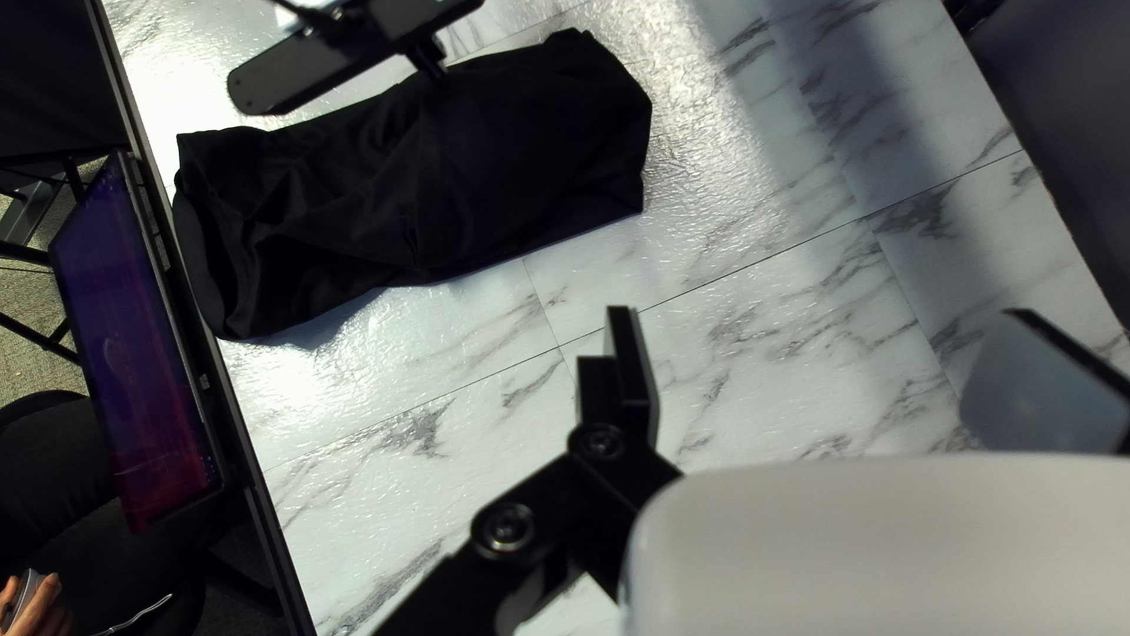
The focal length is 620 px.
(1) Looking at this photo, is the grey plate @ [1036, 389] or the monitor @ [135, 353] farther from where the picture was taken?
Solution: I think the monitor.
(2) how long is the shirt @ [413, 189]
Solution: Looks like 459 millimetres.
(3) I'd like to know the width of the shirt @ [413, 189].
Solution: Approximately 192 millimetres.
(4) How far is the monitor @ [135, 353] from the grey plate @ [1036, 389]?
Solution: They're about 705 millimetres apart.
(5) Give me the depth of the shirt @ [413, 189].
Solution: The camera is 573 millimetres from the shirt @ [413, 189].
